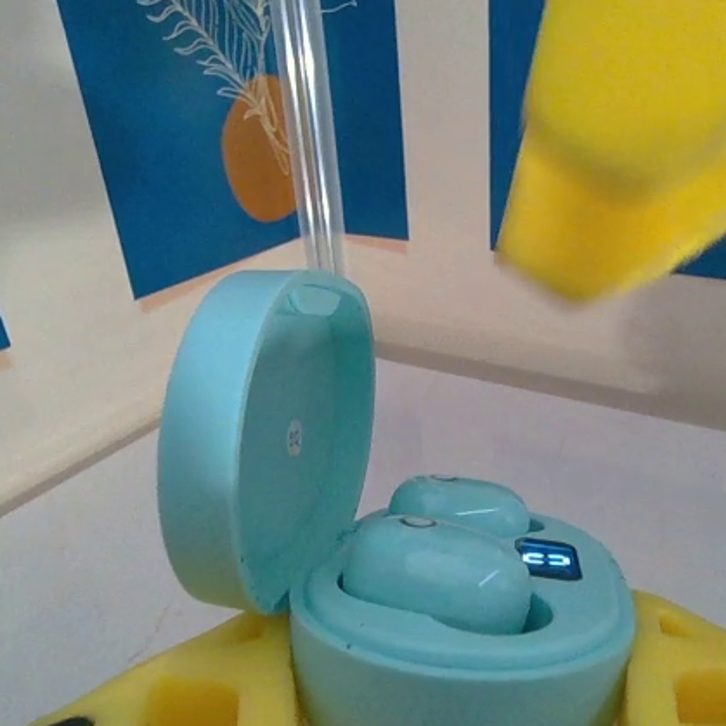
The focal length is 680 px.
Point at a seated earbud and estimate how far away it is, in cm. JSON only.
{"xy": [451, 574], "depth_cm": 6.9}
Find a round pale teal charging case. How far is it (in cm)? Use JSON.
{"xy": [432, 709], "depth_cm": 6.1}
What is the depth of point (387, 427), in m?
0.685
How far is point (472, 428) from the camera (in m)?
0.677
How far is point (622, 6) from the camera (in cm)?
5.4
